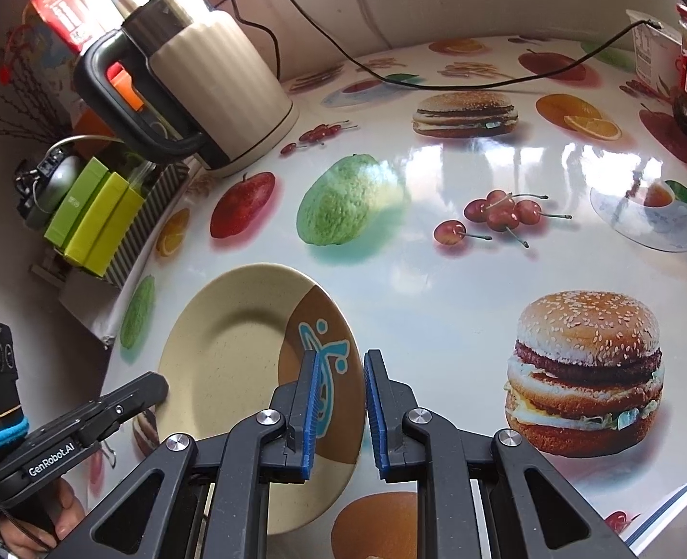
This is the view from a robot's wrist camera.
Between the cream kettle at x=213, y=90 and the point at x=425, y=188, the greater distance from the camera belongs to the cream kettle at x=213, y=90.
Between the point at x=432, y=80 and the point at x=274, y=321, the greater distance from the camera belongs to the point at x=432, y=80.
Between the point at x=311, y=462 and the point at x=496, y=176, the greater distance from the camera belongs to the point at x=496, y=176.
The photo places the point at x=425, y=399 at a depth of 0.13 m.
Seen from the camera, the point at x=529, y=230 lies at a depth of 0.14 m.
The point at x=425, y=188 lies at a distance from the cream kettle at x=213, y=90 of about 0.23 m.
